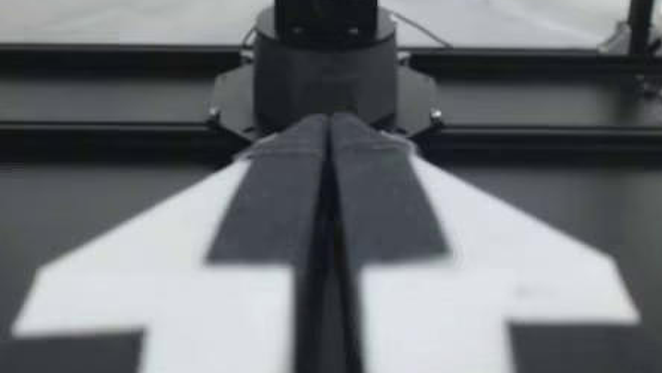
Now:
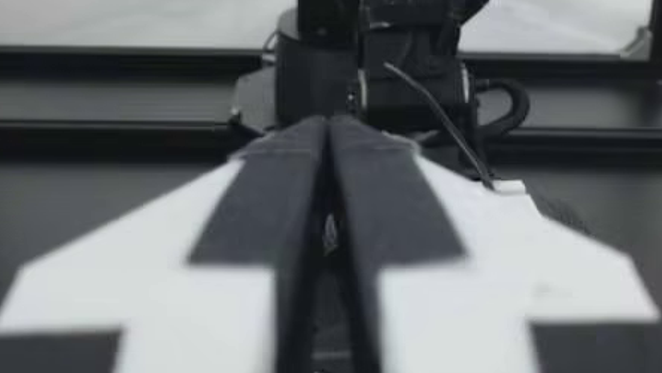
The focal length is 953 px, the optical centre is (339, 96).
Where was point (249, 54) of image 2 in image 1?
[227, 50]
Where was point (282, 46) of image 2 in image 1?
[259, 45]
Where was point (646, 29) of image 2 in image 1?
[624, 23]
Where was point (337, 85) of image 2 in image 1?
[311, 85]
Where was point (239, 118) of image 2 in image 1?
[217, 118]
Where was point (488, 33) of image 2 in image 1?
[467, 28]
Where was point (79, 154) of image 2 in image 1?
[57, 156]
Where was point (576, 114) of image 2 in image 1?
[555, 110]
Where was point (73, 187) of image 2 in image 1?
[51, 191]
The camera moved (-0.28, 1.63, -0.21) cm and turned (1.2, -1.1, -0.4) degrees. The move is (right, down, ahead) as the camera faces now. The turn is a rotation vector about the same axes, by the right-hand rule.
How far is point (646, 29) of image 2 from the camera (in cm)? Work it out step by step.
Match in image 1: (624, 23)
Lens distortion: small
Corrected for the turn = (624, 23) rotated by (-1.2, 1.1, 0.4) degrees = (644, 45)
Disparity in y = 45 - 29 = 16 px
Pixels from centre = 45 - 96 = -51 px
Depth = (focal length * move down - pixels from centre * move ahead) / disparity = (953 * 1.63 - (-51) * (-0.21)) / 16 = (1553.39 - 10.71) / 16 = 1542.68 / 16 = 96.4 cm
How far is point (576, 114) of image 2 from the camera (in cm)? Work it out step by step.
Match in image 1: (555, 110)
Lens distortion: small
Corrected for the turn = (555, 110) rotated by (-1.2, 1.1, 0.4) degrees = (574, 132)
Disparity in y = 132 - 114 = 18 px
Pixels from centre = 132 - 96 = 36 px
Depth = (focal length * move down - pixels from centre * move ahead) / disparity = (953 * 1.63 - 36 * (-0.21)) / 18 = (1553.39 - (-7.56)) / 18 = 1560.95 / 18 = 86.7 cm
